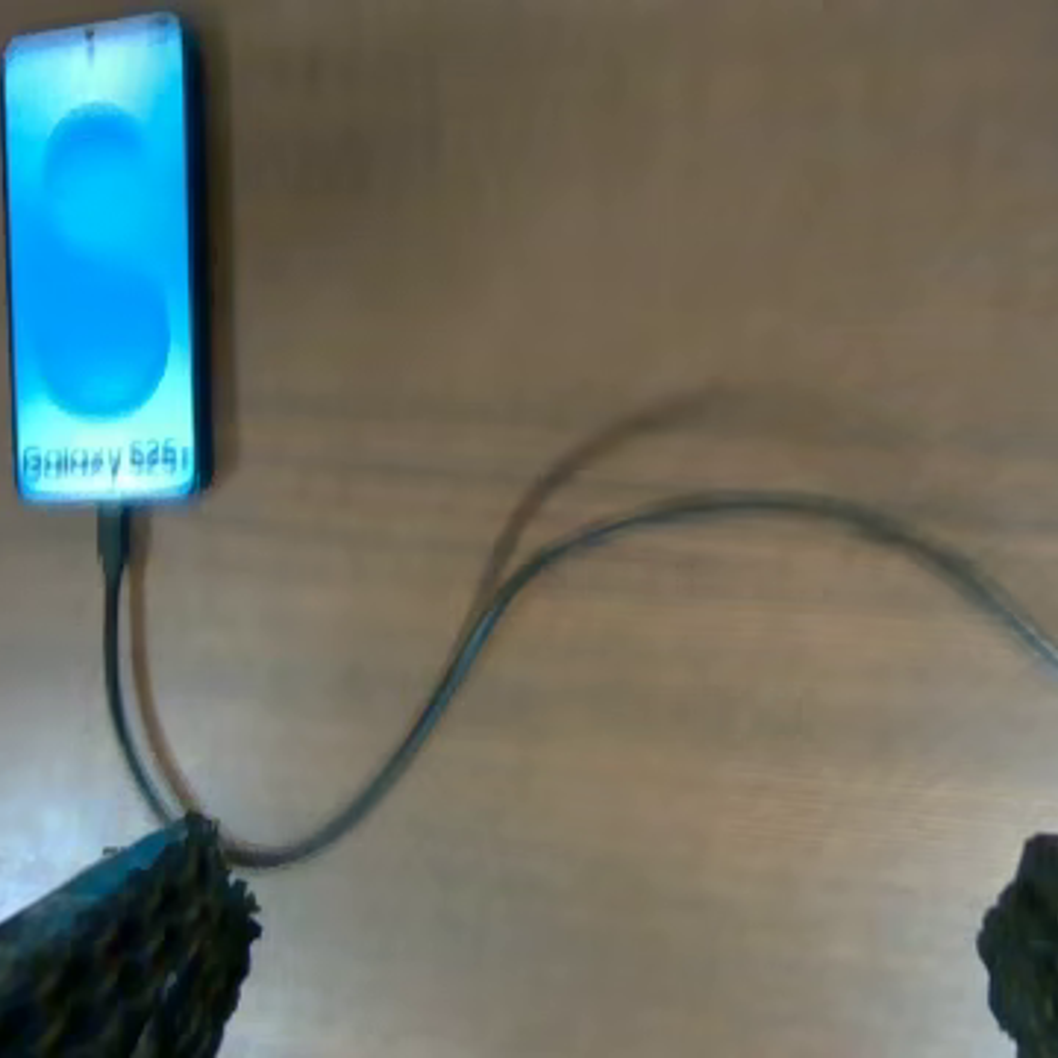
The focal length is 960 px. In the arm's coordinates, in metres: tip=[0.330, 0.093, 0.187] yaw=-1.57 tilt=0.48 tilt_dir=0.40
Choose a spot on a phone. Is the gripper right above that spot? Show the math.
Phone: pixel (101, 145)
Going straight down, the gripper lands at: (756, 649)
Offset right in the picture ≈ -0.223 m
Offset up in the picture ≈ 0.165 m
Picture right, in the arm's axes = (cos(yaw), sin(yaw)) = (cos(-1.57), sin(-1.57)) = (0.001, -1.000)
Picture up, in the arm's axes = (-sin(yaw), cos(yaw)) = (1.000, 0.001)
Move = offset right × picture right + offset up × picture up = -0.223 × (0.001, -1.000) + 0.165 × (1.000, 0.001) = (0.165, 0.223) m
New position = tip + move = (0.330, 0.093) + (0.165, 0.223) = (0.495, 0.316) m
Distance to move = √(0.165² + 0.223²) = 0.277 m
Lined up (within 0.02 m)? 0.277 ≥ 0.02, so no
